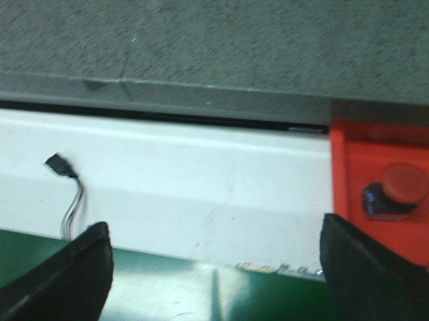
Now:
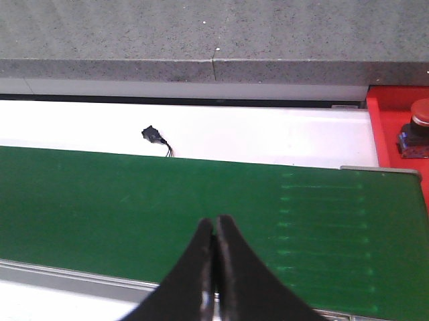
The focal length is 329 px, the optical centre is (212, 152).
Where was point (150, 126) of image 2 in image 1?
[55, 155]
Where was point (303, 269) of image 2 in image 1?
out of view
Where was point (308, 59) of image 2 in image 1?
[249, 89]
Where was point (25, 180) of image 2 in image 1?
out of view
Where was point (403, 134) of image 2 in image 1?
[370, 195]
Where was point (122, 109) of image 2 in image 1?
[24, 123]
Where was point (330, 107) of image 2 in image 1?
[287, 130]
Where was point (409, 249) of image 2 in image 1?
out of view
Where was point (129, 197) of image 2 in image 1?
out of view
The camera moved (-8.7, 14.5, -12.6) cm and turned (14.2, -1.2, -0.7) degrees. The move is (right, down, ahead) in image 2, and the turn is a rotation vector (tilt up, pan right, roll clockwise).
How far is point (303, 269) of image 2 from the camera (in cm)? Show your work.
Match in image 1: out of view, so can't triangulate
Depth ~ 29.2 cm
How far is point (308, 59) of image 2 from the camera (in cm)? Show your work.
Match in image 1: (249, 89)
Lens distortion: small
With the camera's turn undone = (249, 89) rotated by (-14.2, 1.2, 0.7) degrees = (256, 172)
Parallax in y = 172 - 59 = 113 px
Pixels from centre = 172 - 152 = 20 px
Depth = (focal length * move down - pixels from centre * move ahead) / parallax = (329 * 14.5 - 20 * (-12.6)) / 113 = (4770.5 - (-252)) / 113 = 5022.5 / 113 = 44.4 cm
